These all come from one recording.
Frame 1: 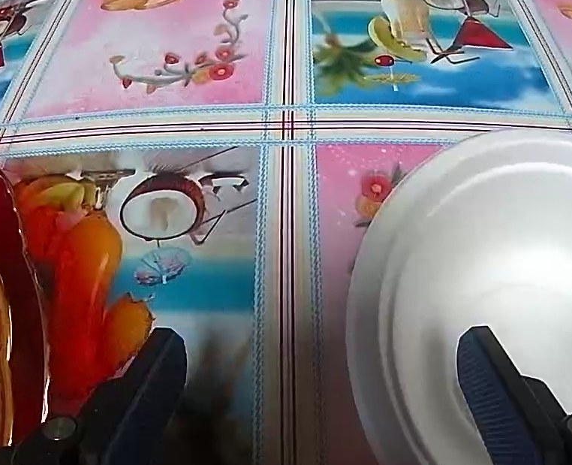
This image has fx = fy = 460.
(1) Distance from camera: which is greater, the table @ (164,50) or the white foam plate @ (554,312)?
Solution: The table
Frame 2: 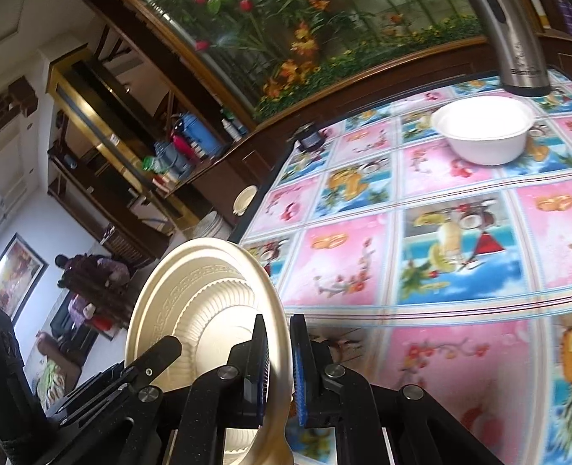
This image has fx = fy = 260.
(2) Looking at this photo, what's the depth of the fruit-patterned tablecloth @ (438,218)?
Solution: 0.246 m
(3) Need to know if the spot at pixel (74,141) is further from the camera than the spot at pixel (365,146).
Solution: Yes
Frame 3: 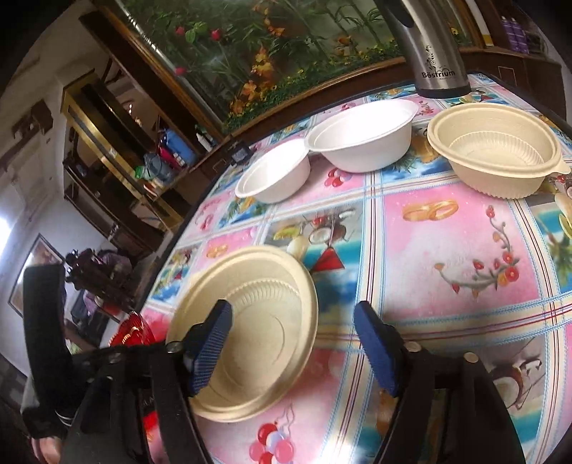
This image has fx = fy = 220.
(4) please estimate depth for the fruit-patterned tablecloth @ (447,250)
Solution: 0.135 m
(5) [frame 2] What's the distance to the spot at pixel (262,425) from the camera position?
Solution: 0.063 m
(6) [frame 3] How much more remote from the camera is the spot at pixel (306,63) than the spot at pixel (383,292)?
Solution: 0.767 m
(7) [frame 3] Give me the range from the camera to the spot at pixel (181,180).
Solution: 1.526 m
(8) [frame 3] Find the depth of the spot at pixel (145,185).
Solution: 1.732 m
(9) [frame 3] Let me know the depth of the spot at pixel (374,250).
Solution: 0.175 m
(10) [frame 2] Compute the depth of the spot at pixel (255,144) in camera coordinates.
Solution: 1.532 m
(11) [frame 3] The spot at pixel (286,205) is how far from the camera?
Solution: 0.296 m
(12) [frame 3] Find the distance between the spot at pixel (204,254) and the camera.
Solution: 0.346 m
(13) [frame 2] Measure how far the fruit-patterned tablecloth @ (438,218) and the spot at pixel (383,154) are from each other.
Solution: 0.192 m
